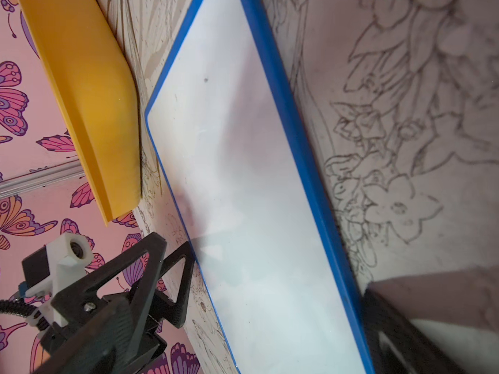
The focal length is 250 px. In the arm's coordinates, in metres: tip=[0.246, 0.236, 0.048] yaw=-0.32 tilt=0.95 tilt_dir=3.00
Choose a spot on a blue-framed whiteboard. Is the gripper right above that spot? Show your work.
Blue-framed whiteboard: at (225, 127)
Spot straight below the gripper: (314, 261)
Error right in the image: about -0.069 m
Error up in the image: about 0.036 m
Image right, in the arm's axes = (cos(yaw), sin(yaw)) = (cos(-0.32), sin(-0.32)) = (0.949, -0.315)
Image up, in the arm's axes = (-sin(yaw), cos(yaw)) = (0.315, 0.949)
Move = error right * image right + error up * image up = -0.069 * (0.949, -0.315) + 0.036 * (0.315, 0.949) = (-0.054, 0.056) m
New position = tip + move = (0.246, 0.236) + (-0.054, 0.056) = (0.192, 0.292) m
Length of the move = sqrt((-0.054)^2 + 0.056^2) = 0.078 m
Lined up (within 0.02 m)? 0.078 >= 0.02, so no
